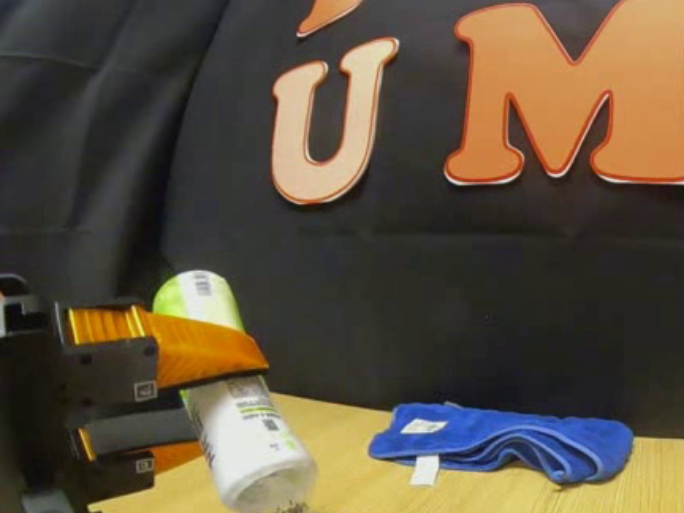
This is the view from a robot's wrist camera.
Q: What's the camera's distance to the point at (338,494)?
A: 52.5 centimeters
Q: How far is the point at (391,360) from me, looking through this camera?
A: 79.5 centimeters
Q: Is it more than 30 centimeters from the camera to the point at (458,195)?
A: Yep
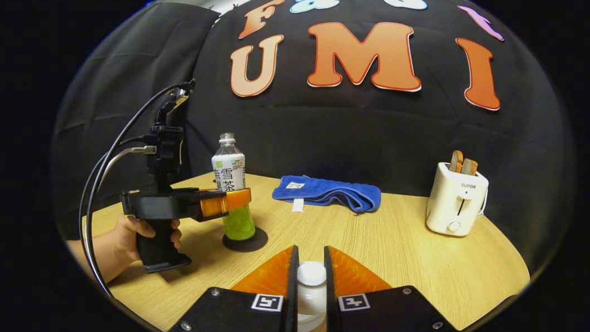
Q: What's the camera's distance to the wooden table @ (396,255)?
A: 25.2 centimeters
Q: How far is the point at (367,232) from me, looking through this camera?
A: 34.5 centimeters
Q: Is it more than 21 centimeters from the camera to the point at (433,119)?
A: Yep
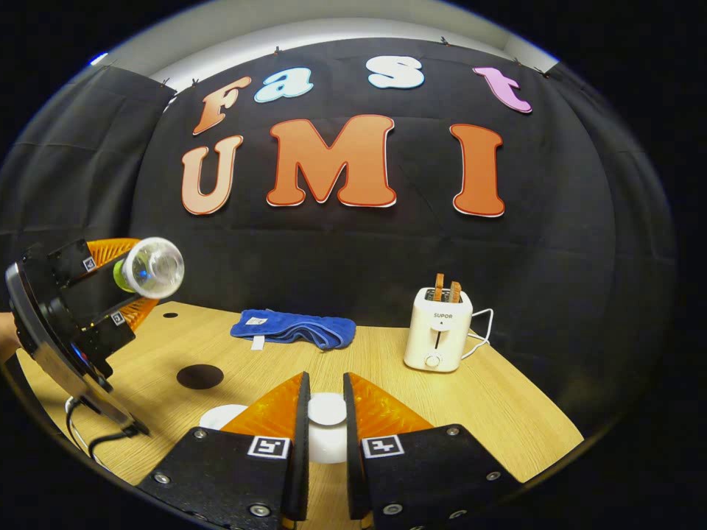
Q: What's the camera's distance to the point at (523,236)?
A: 50.6 centimeters
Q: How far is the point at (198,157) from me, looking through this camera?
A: 64.3 centimeters
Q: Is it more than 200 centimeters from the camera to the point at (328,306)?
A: Nope
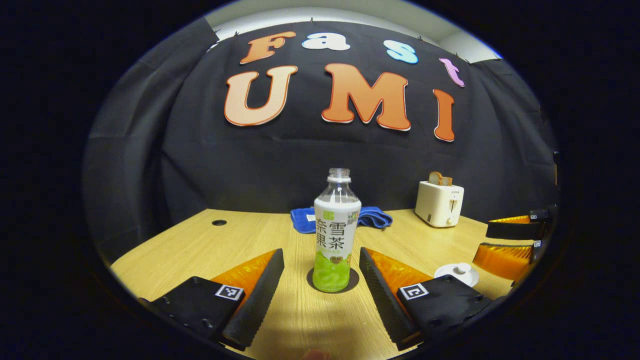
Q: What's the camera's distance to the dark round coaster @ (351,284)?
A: 19.9 centimeters
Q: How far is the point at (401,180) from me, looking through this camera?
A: 59.9 centimeters
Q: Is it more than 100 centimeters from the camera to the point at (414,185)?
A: Nope
